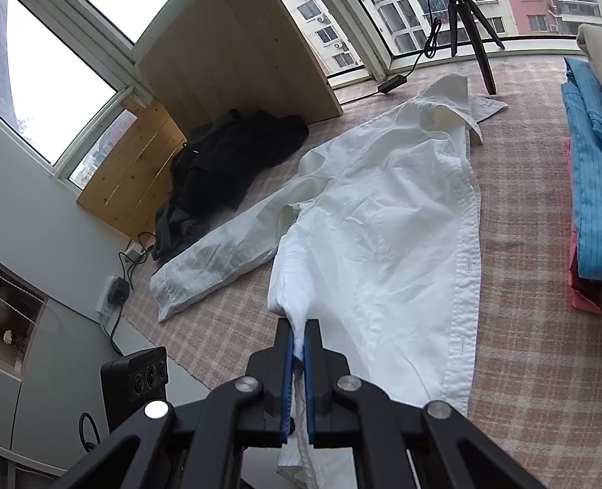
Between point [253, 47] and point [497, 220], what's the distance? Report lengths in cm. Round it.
roughly 56 cm
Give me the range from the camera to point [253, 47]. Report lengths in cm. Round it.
Estimated at 51 cm.
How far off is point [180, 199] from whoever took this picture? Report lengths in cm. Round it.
63 cm from the camera.
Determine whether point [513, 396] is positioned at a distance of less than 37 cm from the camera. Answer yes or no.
yes
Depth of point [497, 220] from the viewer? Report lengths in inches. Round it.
Estimated at 10 in.
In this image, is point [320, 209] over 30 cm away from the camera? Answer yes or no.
yes
